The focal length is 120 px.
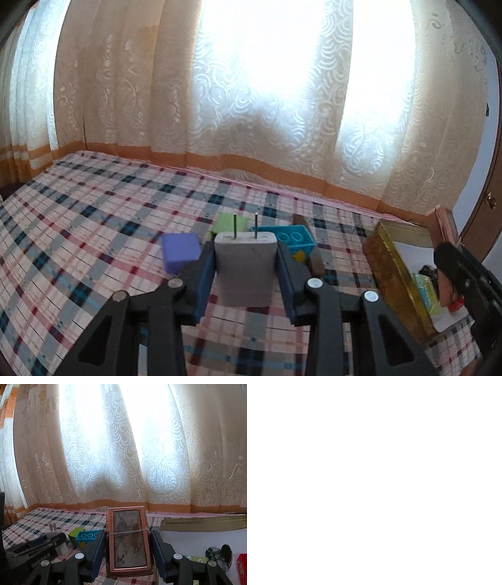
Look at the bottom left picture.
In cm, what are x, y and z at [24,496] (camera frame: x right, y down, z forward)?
(-60.1, 4.8, 54.4)

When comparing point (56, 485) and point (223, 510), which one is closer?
point (223, 510)

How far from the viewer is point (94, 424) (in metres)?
0.378

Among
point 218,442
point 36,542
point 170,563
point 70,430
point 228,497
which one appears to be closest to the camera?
point 170,563

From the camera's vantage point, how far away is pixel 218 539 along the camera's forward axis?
0.192 m

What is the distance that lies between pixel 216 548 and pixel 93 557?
215mm

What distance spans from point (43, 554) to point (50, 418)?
488 millimetres

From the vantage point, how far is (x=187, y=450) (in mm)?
296

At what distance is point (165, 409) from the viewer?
265 mm

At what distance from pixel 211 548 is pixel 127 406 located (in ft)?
1.339

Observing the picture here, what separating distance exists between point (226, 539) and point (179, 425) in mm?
309

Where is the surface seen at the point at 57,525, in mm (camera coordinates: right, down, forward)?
(-240, 139, 368)

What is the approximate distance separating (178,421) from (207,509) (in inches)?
11.10

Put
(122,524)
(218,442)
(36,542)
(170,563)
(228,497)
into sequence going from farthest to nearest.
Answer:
(228,497) → (218,442) → (36,542) → (122,524) → (170,563)

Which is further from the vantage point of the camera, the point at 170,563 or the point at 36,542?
the point at 36,542

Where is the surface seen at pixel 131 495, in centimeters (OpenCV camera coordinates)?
(2.6, 3.4, 38.7)

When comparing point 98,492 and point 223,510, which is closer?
point 223,510

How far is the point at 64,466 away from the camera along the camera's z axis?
0.418 meters

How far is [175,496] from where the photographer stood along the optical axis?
0.341 m

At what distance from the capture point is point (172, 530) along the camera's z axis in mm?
250

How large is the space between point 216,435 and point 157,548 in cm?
34.3

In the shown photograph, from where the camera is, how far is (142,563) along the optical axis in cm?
8.1

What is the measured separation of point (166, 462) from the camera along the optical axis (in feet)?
1.030
